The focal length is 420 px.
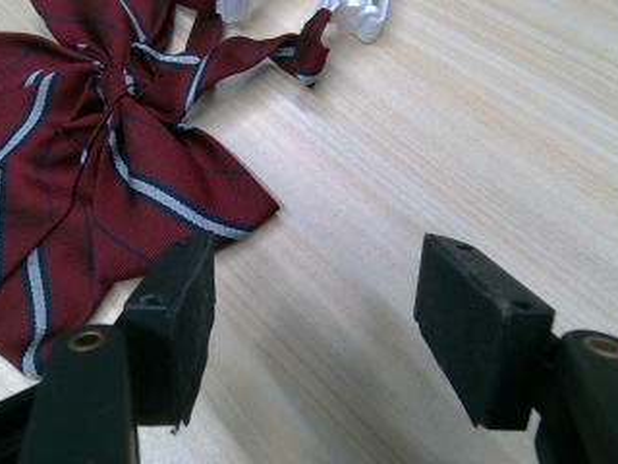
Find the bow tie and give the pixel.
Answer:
(60, 165)

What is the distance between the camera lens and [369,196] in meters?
0.140

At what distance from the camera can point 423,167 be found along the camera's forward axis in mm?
143

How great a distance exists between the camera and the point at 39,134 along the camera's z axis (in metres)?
0.140

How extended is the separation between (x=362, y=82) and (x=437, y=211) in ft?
0.180

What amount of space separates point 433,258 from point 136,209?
94mm

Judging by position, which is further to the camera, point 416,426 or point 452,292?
point 416,426

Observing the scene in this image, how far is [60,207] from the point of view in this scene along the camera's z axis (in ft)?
0.441

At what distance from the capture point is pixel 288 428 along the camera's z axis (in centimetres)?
11.8

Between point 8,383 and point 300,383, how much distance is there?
0.294 ft

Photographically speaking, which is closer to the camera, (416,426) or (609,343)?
(609,343)

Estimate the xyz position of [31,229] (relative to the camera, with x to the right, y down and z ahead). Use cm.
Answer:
(-9.2, -0.1, 13.2)

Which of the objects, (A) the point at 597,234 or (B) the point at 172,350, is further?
(A) the point at 597,234

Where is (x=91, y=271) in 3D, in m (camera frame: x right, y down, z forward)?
(-0.070, 0.013, 0.130)

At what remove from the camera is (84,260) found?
13.1 cm

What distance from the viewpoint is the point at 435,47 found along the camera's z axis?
0.159 m

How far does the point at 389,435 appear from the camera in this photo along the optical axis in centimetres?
11.8

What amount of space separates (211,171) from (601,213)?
125 millimetres
